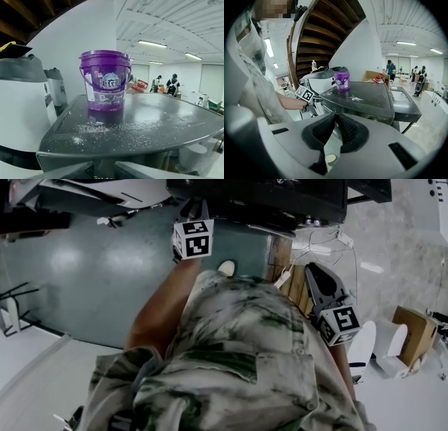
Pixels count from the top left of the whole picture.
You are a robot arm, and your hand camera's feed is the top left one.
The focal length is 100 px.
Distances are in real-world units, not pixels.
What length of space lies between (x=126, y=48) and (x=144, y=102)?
517.3 cm

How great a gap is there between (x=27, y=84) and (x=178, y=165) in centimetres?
49.8

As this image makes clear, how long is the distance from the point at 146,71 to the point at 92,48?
492.8 centimetres

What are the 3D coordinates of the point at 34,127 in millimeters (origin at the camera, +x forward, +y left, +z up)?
(280, 300, -132)

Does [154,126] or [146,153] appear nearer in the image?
[146,153]

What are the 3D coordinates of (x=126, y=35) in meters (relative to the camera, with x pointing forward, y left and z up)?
(3.733, -0.585, 2.147)

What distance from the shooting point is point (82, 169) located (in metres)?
0.071

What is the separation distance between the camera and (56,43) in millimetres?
1318

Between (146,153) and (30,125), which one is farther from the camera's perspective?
(30,125)

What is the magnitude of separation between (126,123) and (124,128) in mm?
29

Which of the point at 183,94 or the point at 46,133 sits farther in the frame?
the point at 183,94

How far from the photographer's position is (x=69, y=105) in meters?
0.356

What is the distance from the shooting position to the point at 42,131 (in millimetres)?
320

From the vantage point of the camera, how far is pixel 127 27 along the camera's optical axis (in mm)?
3091

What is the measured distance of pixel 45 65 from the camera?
4.290 feet

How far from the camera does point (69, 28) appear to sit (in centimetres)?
135.1

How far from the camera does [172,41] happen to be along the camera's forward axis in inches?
137.96
